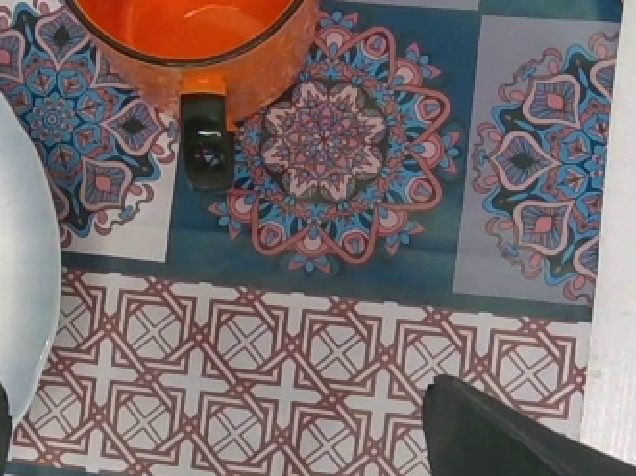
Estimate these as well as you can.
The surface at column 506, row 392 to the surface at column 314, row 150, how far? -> approx. 4.9 inches
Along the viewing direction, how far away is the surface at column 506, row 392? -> approx. 12.0 inches
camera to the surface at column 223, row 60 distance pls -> approx. 9.1 inches
